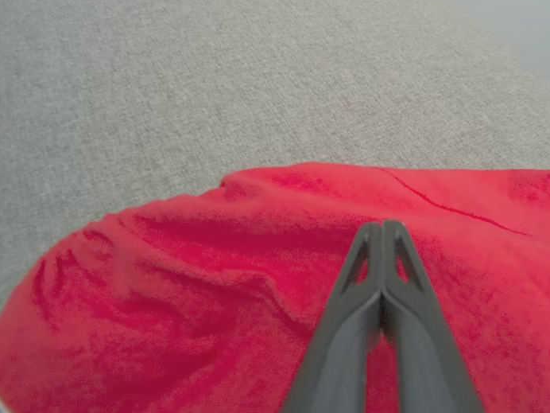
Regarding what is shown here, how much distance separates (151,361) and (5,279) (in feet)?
0.258

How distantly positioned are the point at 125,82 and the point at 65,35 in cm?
6.2

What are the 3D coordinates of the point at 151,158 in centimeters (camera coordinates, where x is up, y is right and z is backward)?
(2.2, -5.4, -19.3)

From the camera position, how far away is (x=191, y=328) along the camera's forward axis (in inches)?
4.68

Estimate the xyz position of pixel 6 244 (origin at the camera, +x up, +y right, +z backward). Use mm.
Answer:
(-14, -99, -171)

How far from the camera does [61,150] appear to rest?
198 mm

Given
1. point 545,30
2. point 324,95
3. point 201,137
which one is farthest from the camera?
point 545,30

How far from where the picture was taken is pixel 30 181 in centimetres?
18.8

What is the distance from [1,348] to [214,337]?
2.11 inches

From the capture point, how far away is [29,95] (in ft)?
0.727

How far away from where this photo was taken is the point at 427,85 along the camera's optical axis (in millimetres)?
237

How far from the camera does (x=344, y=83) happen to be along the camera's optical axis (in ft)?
0.757

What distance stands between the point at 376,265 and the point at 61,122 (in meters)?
0.182

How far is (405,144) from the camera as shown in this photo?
201mm

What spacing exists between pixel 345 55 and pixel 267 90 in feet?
0.215

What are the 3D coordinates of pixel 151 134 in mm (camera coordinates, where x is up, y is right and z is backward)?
(34, -56, -202)

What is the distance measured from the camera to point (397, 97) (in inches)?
8.90

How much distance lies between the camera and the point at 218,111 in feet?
0.694

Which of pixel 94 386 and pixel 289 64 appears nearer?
pixel 94 386

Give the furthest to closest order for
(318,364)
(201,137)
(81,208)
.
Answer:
(201,137)
(81,208)
(318,364)

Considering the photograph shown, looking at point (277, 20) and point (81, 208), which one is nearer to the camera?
point (81, 208)

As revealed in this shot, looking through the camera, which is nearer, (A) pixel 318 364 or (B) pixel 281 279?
(A) pixel 318 364

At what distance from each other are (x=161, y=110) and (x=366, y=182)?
12.2 centimetres
